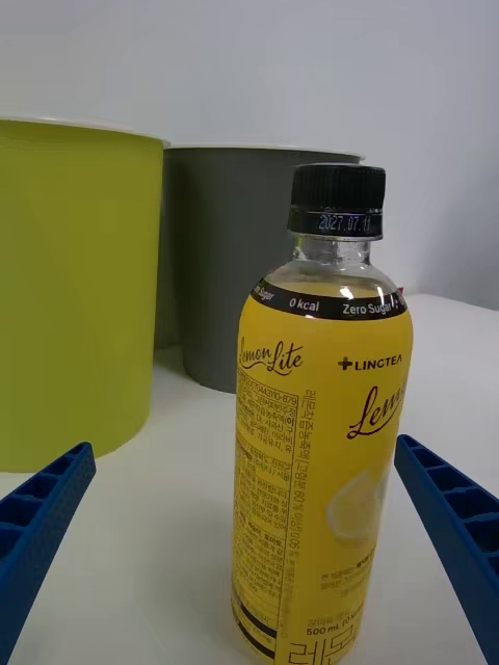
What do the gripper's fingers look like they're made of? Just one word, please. Plastic
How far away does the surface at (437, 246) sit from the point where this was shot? ~77.3 centimeters
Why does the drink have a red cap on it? The cap is black, not red.
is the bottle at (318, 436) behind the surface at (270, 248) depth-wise no
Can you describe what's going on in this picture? A yellow-labelled Lingtea Lemon Lite drink stands upright on a white surface, between two blue gripper fingers. Behind it are two round bins, one yellow-green and one dark gray, against a plain pale wall.
